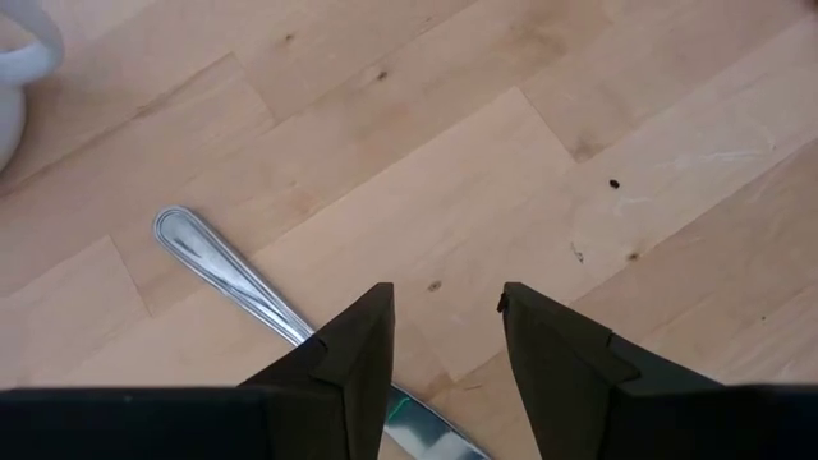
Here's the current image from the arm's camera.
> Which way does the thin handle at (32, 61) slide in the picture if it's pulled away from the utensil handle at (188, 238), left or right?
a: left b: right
a
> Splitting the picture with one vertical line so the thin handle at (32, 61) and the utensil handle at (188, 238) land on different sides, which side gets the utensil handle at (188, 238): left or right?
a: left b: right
b
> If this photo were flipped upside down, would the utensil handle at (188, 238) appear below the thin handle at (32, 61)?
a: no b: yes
a
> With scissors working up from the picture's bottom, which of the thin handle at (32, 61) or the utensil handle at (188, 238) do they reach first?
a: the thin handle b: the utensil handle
b
